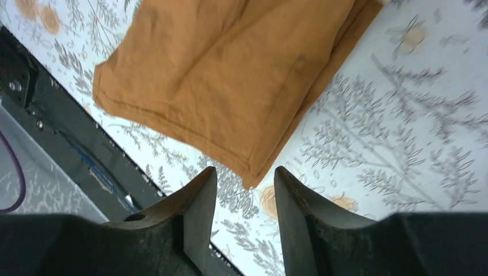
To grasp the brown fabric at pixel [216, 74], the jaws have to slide left.
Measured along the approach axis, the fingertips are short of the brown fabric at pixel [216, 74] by 9 cm.
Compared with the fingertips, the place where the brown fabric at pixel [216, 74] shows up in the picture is higher.
